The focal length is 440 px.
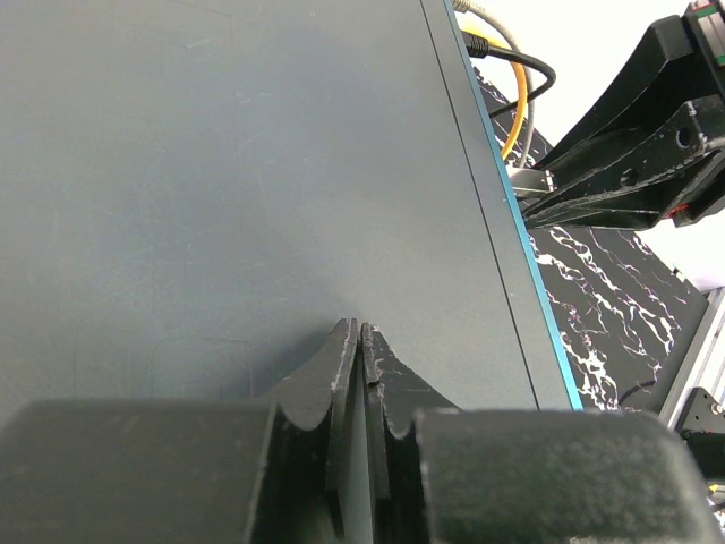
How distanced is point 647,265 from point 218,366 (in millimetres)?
739

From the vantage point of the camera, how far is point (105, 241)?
0.463 ft

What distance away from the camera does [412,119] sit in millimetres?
206

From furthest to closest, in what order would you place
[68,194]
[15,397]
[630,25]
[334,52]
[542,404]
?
[630,25]
[334,52]
[542,404]
[68,194]
[15,397]

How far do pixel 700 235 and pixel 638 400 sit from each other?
0.305 m

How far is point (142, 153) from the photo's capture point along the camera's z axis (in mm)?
157

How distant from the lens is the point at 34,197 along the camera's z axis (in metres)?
0.139

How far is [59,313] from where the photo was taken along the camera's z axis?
0.421 ft

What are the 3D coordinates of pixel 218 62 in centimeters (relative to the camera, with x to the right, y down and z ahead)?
(-6.1, -9.0, 18.4)

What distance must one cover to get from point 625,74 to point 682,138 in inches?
1.80

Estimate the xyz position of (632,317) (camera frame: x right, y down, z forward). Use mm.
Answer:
(394, 61, 643)

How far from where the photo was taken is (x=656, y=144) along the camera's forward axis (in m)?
0.191

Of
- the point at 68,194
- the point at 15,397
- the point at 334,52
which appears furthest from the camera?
the point at 334,52

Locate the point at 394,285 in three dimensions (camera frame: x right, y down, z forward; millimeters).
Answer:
(12, 3, 168)

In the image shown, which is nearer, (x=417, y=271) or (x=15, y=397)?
(x=15, y=397)

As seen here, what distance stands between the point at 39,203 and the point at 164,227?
0.124ft

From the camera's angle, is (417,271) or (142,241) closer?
(142,241)

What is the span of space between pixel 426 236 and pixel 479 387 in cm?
6.3

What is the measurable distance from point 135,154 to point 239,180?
3.7cm

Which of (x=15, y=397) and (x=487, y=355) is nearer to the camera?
(x=15, y=397)

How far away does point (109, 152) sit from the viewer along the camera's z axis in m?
0.153

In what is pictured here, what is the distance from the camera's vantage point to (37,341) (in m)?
0.123

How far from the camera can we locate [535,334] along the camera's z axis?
0.178 m
